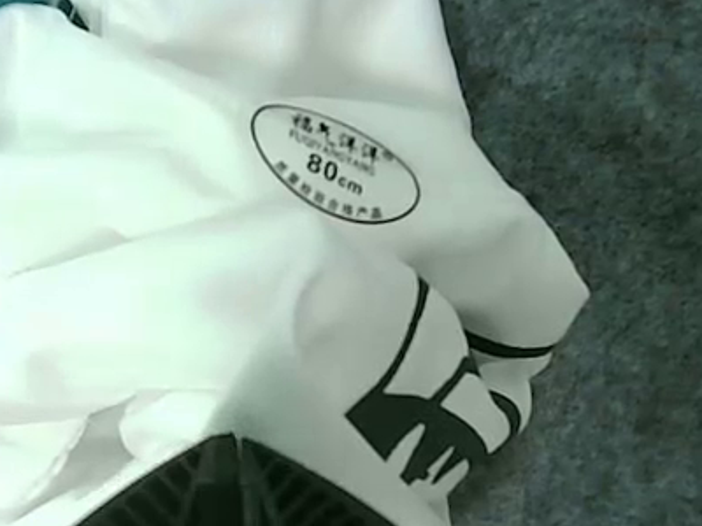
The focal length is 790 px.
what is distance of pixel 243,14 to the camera 15.4cm
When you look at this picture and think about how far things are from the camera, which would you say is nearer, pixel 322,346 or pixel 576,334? pixel 322,346
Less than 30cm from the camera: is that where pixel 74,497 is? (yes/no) yes
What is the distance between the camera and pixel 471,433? 15.7cm
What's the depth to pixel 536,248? 15.8cm
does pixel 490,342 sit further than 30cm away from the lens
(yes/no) no
